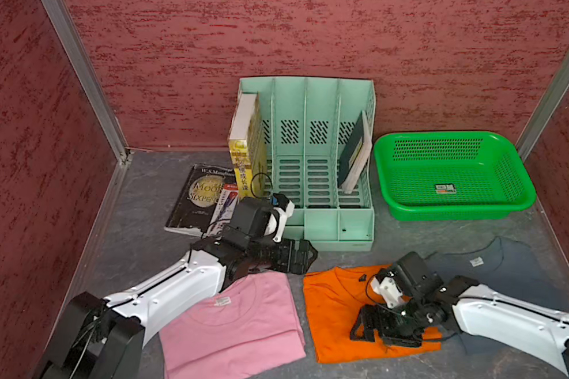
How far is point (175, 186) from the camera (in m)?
1.145
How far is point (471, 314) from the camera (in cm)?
59.6
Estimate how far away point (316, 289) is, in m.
0.935
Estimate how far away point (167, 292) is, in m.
0.527
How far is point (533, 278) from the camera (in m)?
0.971
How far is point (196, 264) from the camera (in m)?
0.595
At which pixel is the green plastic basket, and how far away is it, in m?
(421, 177), 1.171 m
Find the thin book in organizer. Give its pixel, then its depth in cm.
(355, 156), 103.1 cm
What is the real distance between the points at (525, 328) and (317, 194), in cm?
68.0
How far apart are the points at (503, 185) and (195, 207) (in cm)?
82.1
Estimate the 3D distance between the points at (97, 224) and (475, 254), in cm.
97.8
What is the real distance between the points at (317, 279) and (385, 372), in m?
0.234
